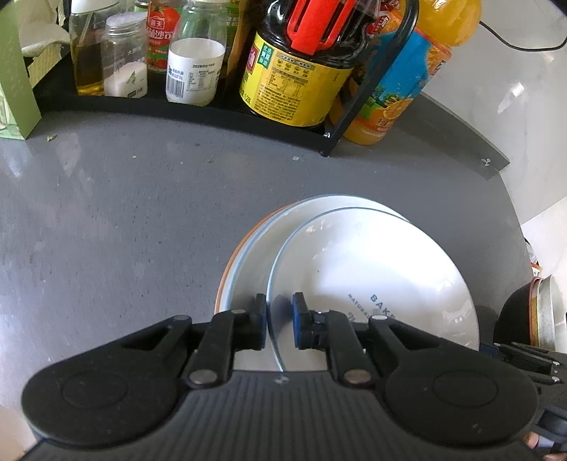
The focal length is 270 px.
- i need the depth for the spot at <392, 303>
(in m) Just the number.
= 0.194
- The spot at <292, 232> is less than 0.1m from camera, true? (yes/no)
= no
